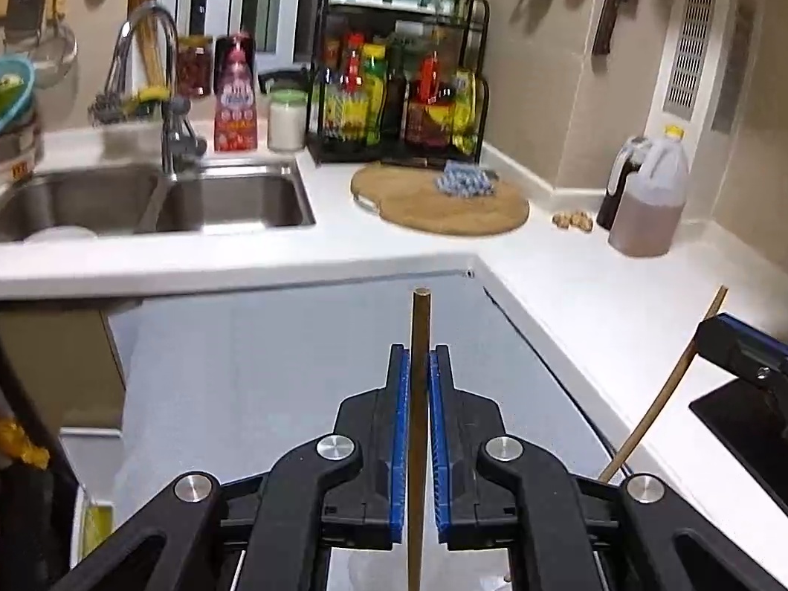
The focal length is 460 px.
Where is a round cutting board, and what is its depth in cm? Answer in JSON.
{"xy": [409, 201], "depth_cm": 82.3}
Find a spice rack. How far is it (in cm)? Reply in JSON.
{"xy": [372, 16], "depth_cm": 95.4}
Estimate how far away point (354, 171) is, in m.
0.979
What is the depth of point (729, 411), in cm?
43.0
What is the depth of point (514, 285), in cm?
65.0
